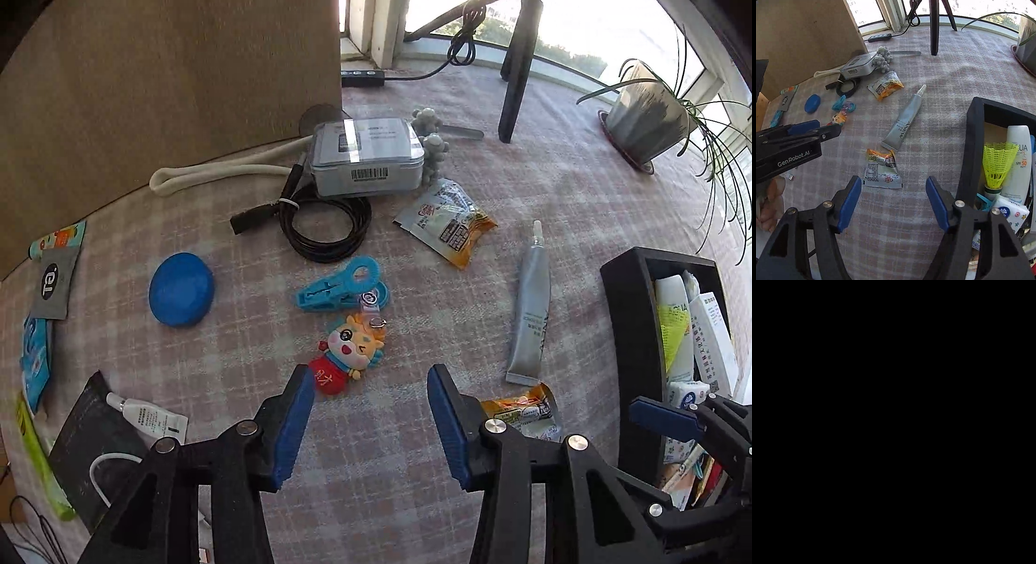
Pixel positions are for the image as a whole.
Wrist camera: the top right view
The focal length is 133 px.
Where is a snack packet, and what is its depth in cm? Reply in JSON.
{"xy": [882, 169], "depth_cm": 19.1}
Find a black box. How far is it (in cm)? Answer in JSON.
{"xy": [974, 129], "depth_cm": 13.8}
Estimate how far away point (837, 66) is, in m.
0.294
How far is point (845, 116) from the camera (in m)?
0.229
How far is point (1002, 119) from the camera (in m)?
0.146
